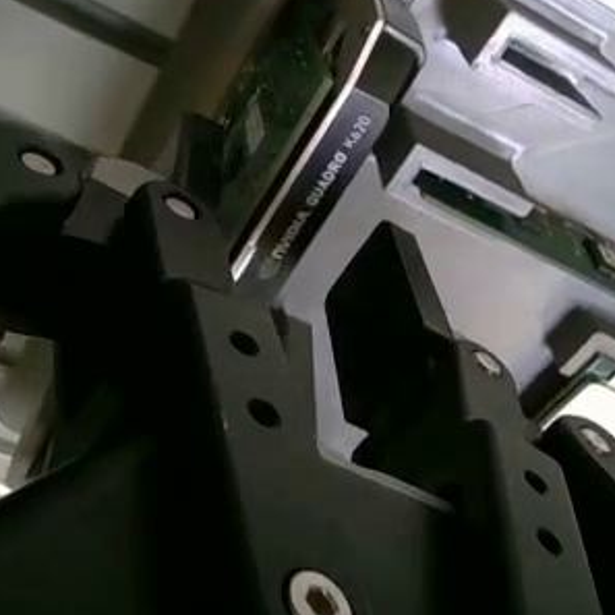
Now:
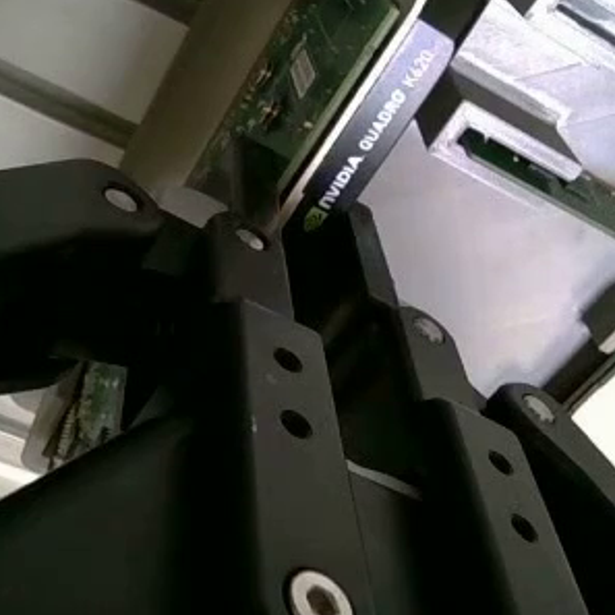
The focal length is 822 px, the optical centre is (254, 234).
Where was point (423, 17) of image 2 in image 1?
[359, 86]
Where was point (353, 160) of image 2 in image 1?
[301, 215]
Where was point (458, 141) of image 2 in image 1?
[413, 182]
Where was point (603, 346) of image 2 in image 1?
[564, 369]
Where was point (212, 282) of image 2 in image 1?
moved
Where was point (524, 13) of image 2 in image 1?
[472, 61]
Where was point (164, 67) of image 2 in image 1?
[140, 108]
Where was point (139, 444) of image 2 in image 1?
on the gripper
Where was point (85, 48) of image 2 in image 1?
[65, 91]
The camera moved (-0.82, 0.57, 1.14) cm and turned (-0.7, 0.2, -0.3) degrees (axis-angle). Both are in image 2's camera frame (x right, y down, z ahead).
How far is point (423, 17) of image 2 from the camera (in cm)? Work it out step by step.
Match in image 1: (359, 86)
Lens distortion: small
With the camera's turn undone = (359, 86) rotated by (0.7, -0.2, 0.3) degrees = (357, 76)
Shift in x = 357 - 423 = -66 px
Pixels from centre = 357 - 254 = 103 px
Depth = (focal length × move right - pixels from centre × move ahead) / shift = (822 × (-0.82) - 103 × 1.14) / (-66) = (-674.04 - 117.42) / (-66) = -791.46 / (-66) = 12.0 cm
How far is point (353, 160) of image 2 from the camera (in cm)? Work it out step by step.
Match in image 1: (301, 215)
Lens distortion: small
With the camera's turn undone = (301, 215) rotated by (0.7, -0.2, 0.3) degrees = (298, 205)
Shift in x = 298 - 353 = -55 px
Pixels from centre = 298 - 254 = 44 px
Depth = (focal length × move right - pixels from centre × move ahead) / shift = (822 × (-0.82) - 44 × 1.14) / (-55) = (-674.04 - 50.16) / (-55) = -724.2 / (-55) = 13.2 cm
